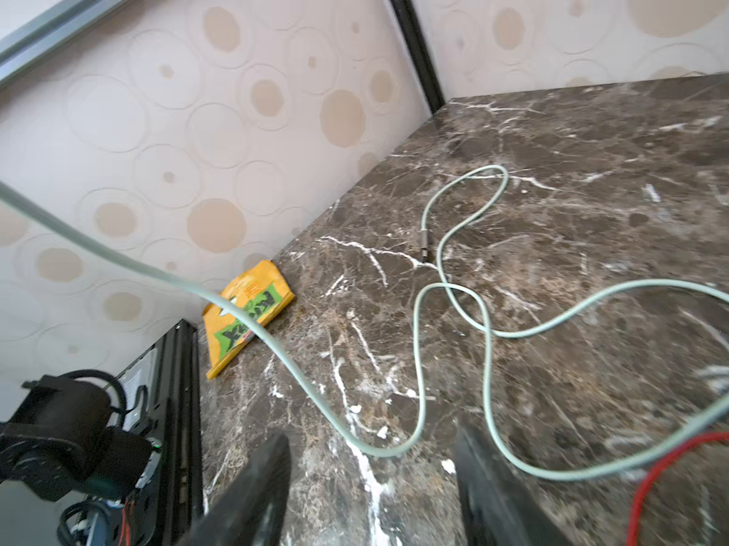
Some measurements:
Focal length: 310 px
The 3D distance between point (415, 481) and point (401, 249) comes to 26 cm.
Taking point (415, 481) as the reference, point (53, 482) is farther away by 8 cm.
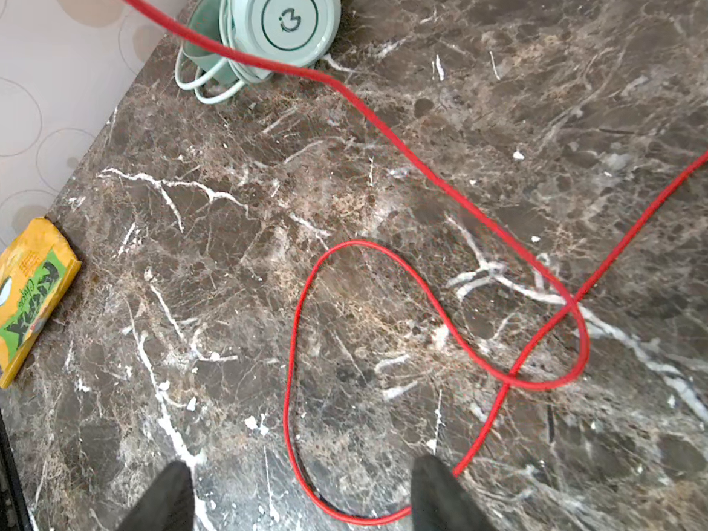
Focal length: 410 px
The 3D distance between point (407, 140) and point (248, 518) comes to 28 cm.
